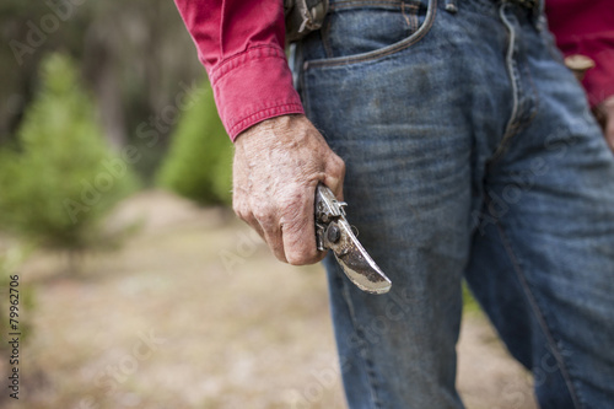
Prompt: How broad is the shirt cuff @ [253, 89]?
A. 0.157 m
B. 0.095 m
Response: B. 0.095 m

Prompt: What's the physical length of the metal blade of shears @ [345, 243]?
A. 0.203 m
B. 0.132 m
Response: B. 0.132 m

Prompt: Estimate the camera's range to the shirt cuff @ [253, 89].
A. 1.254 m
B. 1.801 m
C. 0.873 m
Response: C. 0.873 m

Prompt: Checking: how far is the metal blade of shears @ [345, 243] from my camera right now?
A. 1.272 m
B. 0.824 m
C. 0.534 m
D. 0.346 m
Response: B. 0.824 m

